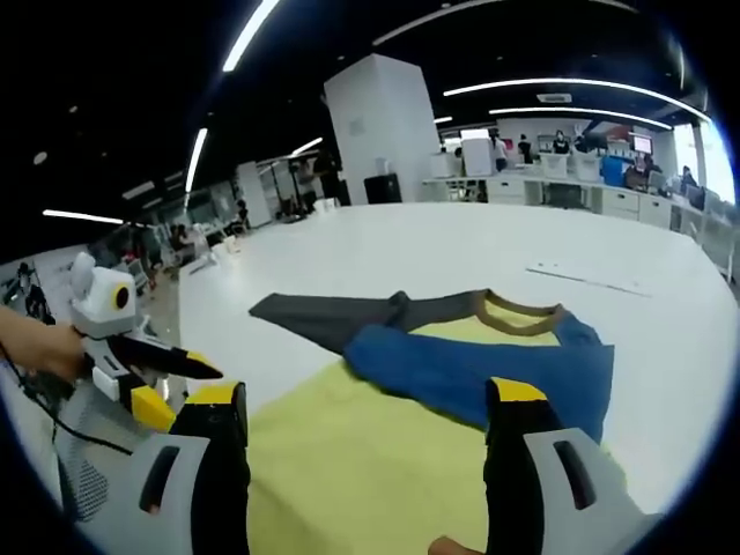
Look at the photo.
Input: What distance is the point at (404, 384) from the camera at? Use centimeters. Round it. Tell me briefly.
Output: The camera sees the point at (404, 384) at a depth of 23 centimeters.
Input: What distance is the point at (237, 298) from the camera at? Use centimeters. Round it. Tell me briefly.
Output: The camera sees the point at (237, 298) at a depth of 58 centimeters.
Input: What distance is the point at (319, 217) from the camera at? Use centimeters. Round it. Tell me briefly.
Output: The camera sees the point at (319, 217) at a depth of 142 centimeters.
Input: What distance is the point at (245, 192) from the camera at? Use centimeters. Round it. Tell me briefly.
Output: The camera sees the point at (245, 192) at a depth of 560 centimeters.
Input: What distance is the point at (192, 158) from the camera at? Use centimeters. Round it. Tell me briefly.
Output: The camera sees the point at (192, 158) at a depth of 392 centimeters.
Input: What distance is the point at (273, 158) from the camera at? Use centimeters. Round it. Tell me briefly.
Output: The camera sees the point at (273, 158) at a depth of 545 centimeters.
